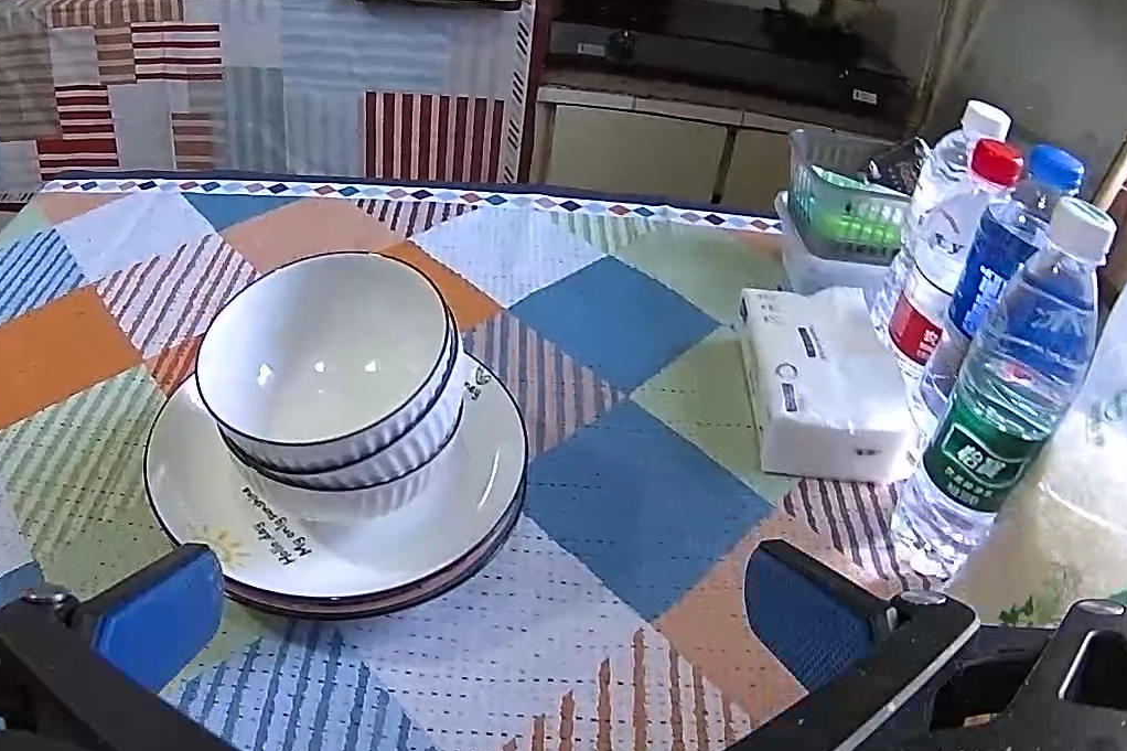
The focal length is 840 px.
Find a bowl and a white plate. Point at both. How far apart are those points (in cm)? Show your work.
Bowl: at (326, 363), depth ≈ 35.1 cm
White plate: at (271, 553), depth ≈ 37.9 cm
Offset in the image plane ≈ 9.5 cm
Depth offset = 37.9 − 35.1 = 2.8 cm
Straight-line distance = √(offset in the image plane² + depth offset²) = √(9.5² + 2.8²) = 9.9 cm
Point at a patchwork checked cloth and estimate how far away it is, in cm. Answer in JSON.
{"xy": [216, 70], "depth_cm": 135.3}
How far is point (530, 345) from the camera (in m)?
0.56
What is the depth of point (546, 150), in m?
1.42
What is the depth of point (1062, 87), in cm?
76.8
